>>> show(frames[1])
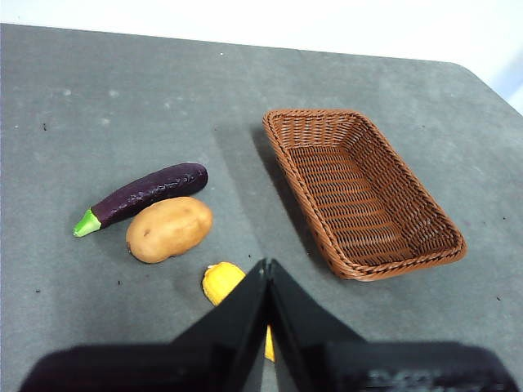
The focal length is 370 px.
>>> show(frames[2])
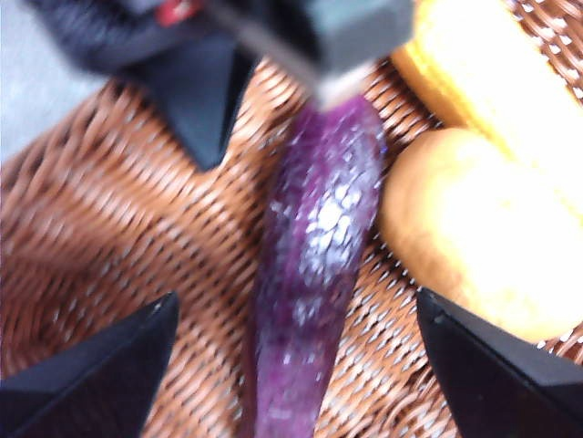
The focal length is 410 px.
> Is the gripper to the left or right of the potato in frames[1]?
right
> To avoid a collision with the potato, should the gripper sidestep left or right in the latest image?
left
